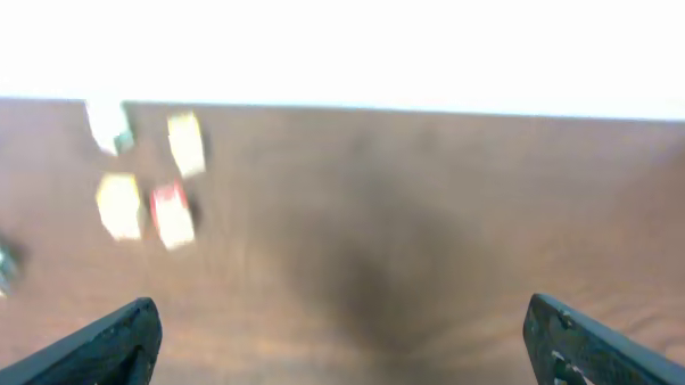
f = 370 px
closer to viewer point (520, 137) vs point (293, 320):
Point (293, 320).
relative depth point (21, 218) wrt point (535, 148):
-0.12 metres.
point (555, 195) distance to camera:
0.44 metres.
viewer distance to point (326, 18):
0.43 metres.
